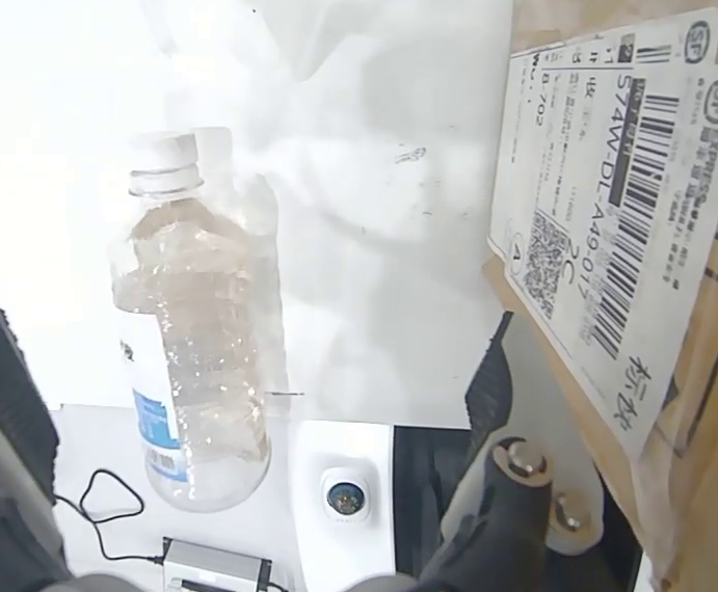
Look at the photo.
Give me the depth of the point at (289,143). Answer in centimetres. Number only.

22.5

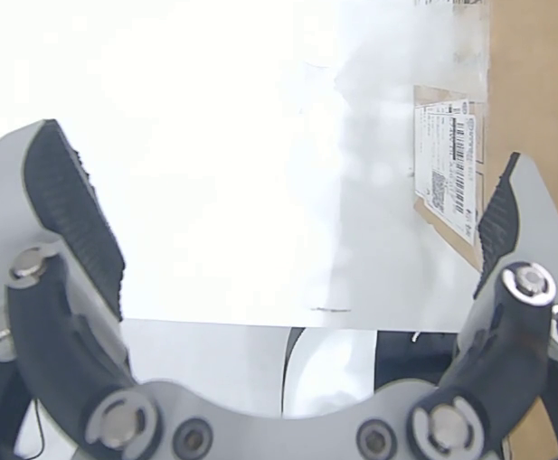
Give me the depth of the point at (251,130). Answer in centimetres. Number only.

38.0

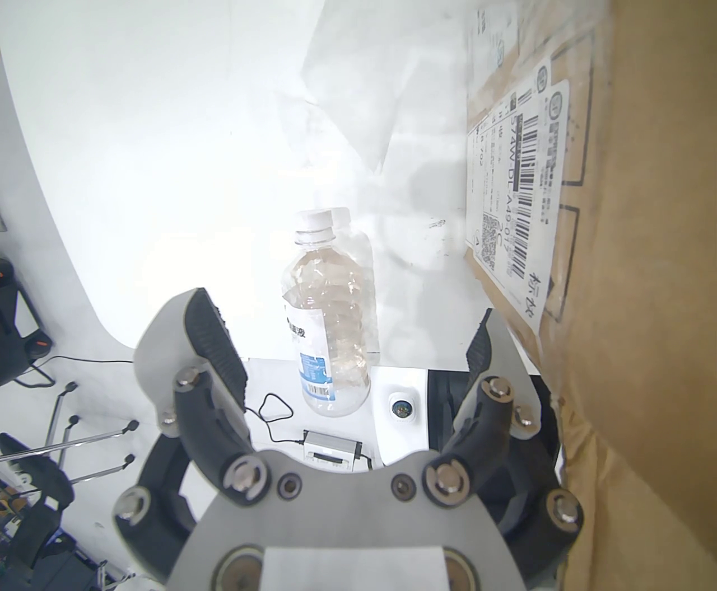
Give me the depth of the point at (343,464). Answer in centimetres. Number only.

119.3

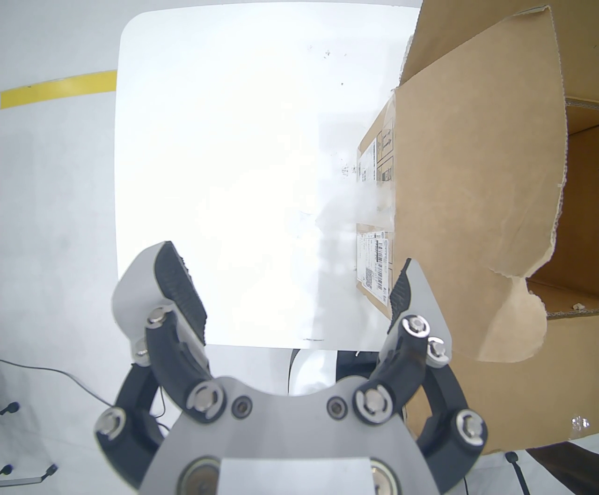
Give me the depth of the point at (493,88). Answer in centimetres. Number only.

12.9

